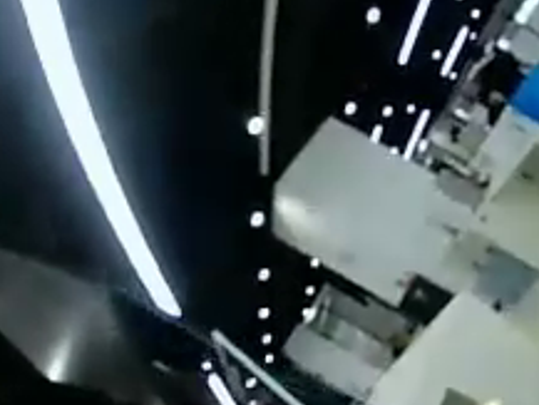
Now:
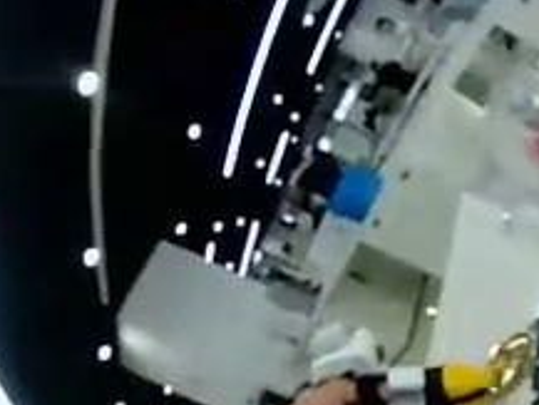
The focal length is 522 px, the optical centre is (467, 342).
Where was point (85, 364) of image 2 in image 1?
[235, 227]
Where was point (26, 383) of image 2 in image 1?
[171, 240]
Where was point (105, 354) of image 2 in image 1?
[257, 220]
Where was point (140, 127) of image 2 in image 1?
[315, 6]
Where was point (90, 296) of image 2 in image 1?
[249, 164]
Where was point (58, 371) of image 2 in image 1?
[204, 231]
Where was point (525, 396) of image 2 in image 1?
out of view
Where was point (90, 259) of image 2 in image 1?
[254, 127]
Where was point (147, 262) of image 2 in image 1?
[312, 136]
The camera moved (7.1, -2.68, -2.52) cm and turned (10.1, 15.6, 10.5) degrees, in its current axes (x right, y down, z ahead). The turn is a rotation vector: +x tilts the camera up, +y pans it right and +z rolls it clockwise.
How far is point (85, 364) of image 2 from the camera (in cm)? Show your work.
In image 1: (235, 227)
Lens distortion: too large to triangulate
Depth by eye ≈ 384.5 cm
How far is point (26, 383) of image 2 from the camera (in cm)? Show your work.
In image 1: (171, 240)
Lens distortion: too large to triangulate
Depth by eye ≈ 294.4 cm
